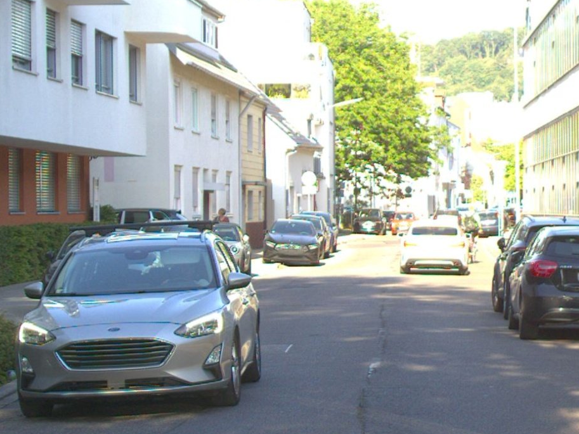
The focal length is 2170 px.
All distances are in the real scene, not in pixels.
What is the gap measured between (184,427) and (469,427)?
227 centimetres

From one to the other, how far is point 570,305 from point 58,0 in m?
22.8

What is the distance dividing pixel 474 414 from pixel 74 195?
1572 inches

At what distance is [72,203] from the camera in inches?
2211

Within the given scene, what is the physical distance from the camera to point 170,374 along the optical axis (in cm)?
1741

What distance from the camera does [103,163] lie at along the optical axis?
59822 millimetres

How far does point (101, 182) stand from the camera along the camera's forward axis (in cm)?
5975

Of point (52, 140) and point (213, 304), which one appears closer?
point (213, 304)

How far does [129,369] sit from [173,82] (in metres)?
48.8

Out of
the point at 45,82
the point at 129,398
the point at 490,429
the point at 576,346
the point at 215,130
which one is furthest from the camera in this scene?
the point at 215,130

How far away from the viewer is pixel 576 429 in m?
15.9

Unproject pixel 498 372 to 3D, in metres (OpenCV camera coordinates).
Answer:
(2.09, 1.54, 21.62)

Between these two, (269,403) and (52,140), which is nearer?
(269,403)

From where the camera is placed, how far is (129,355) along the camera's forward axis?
17552mm

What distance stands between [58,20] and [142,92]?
33.5 feet

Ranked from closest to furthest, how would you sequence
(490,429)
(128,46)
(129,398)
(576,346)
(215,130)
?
(490,429) → (129,398) → (576,346) → (128,46) → (215,130)

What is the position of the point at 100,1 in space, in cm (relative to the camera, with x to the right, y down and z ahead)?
(-428, -484, 4931)

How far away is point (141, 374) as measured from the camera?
17506 mm

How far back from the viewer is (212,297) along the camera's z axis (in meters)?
18.4

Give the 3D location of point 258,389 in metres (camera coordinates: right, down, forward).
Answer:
(-0.26, 1.42, 18.04)

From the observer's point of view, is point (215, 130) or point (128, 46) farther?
point (215, 130)

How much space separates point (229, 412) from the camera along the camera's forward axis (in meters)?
17.7

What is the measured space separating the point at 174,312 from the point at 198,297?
0.67 metres
